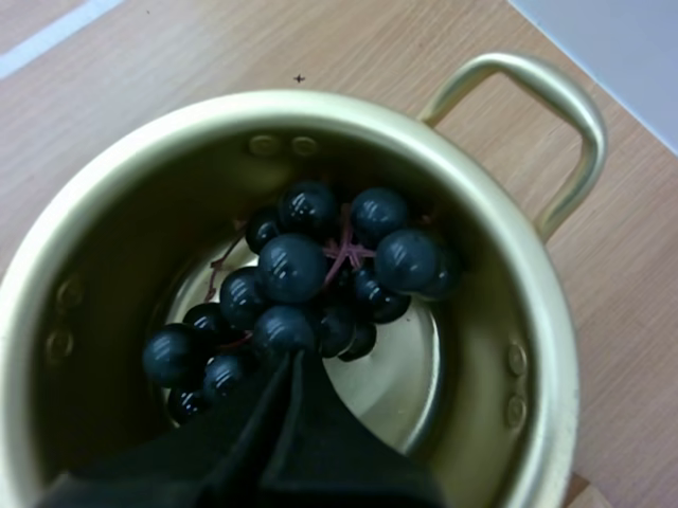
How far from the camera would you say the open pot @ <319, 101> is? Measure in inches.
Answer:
About 4.9 inches
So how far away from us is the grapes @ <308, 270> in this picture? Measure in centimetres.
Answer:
About 11.9 centimetres
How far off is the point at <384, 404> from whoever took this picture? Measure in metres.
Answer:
About 0.172 metres
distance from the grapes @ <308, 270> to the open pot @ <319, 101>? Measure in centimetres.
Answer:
About 5.2 centimetres
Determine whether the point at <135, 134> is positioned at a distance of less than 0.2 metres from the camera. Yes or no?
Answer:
Yes
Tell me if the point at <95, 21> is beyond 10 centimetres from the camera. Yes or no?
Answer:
Yes
